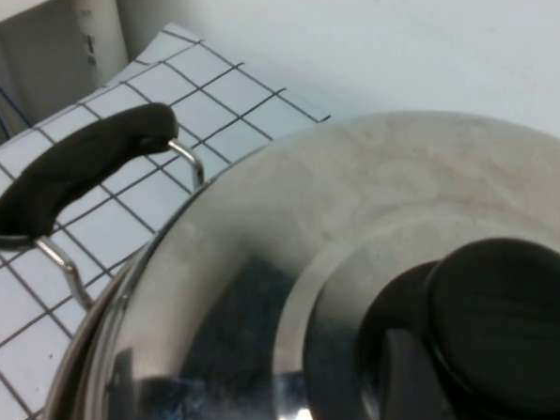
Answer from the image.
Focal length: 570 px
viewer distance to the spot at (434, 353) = 113mm.
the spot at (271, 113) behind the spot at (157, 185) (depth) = 81mm.
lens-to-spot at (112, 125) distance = 224mm.
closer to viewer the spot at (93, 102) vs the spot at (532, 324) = The spot at (532, 324).
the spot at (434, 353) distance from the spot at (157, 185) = 339mm.
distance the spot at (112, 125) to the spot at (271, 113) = 293mm.
